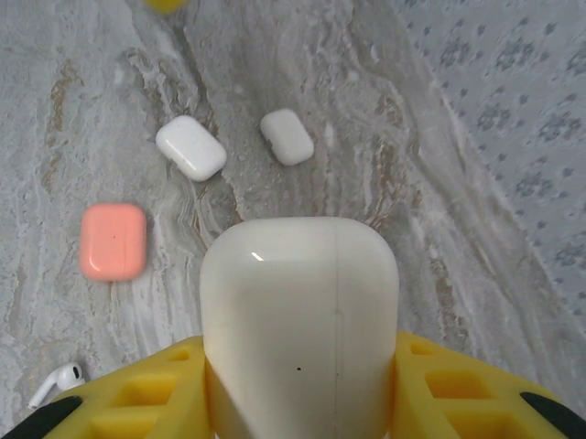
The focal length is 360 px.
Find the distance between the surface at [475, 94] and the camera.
~540 millimetres
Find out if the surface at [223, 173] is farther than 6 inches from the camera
yes
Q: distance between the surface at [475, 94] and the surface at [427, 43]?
~116 millimetres
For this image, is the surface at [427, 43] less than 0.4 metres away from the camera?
no
